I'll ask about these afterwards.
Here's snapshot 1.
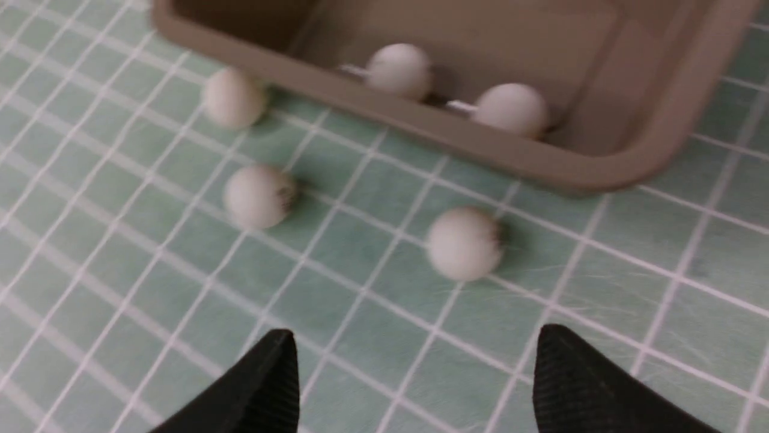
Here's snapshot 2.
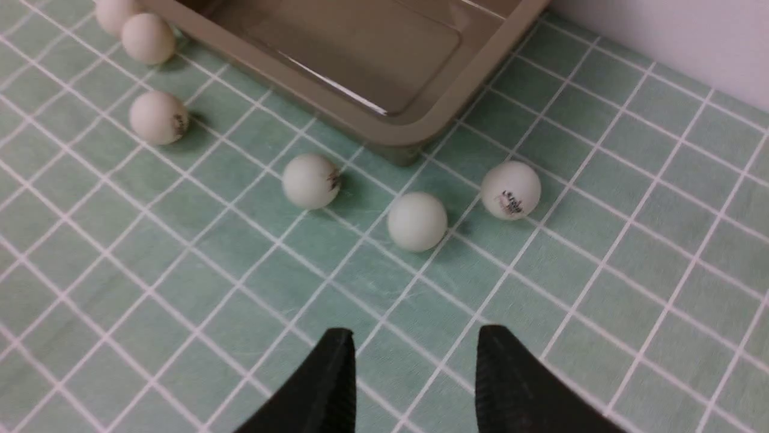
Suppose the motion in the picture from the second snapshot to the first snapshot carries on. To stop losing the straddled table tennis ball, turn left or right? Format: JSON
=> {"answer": "right"}
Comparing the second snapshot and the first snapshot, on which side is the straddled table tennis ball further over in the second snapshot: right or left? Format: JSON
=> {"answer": "left"}
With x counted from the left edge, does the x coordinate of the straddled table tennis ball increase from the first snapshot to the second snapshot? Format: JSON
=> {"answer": "no"}
